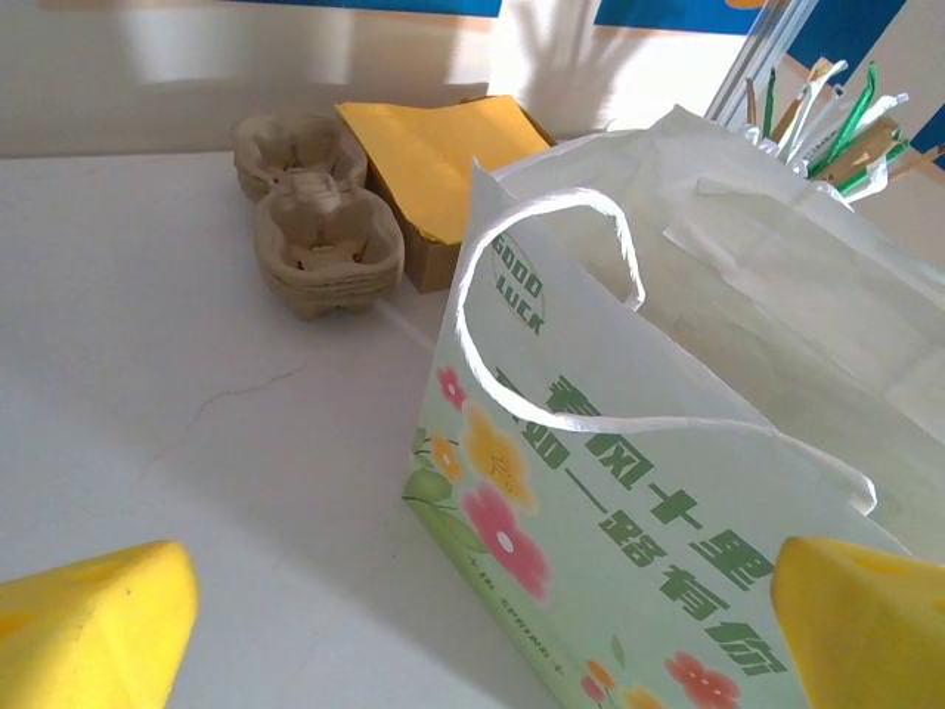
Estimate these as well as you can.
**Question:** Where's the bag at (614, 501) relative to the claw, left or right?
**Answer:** Right

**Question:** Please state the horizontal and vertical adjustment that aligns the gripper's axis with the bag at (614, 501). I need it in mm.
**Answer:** 47 mm to the right / 60 mm down

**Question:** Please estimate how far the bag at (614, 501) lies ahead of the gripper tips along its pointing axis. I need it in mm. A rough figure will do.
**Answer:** 89 mm

